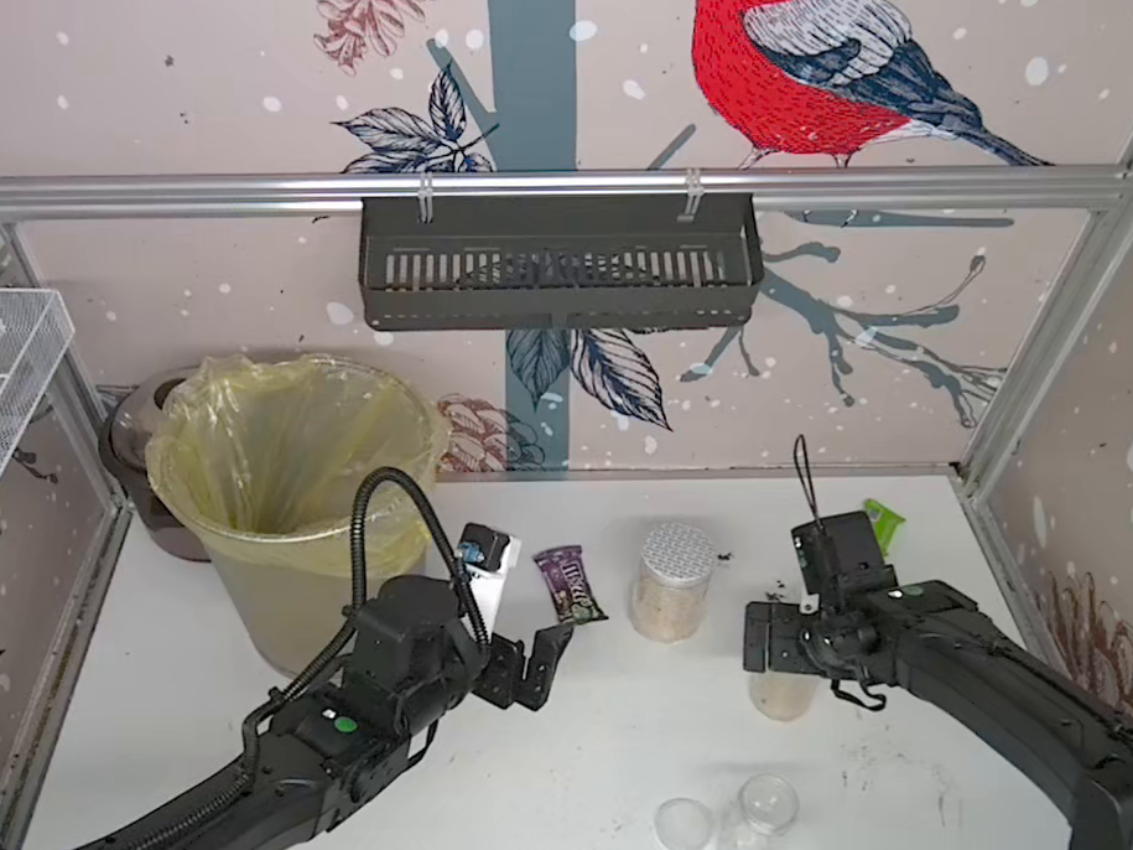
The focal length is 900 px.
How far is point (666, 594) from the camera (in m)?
1.039
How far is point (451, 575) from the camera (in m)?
0.691
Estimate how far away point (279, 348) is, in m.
1.132
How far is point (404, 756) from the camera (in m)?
0.637
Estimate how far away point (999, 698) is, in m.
0.561
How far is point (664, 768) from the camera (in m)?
0.965
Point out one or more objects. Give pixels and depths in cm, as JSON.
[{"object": "grey metal bowl", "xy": [124, 436], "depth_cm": 105.3}, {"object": "black hanging basket", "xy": [466, 269], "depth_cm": 108.4}]
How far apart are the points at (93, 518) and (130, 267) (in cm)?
37.7
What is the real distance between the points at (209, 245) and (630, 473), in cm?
61.8
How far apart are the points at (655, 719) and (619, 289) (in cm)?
50.3
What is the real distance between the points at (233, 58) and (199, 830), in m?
0.745
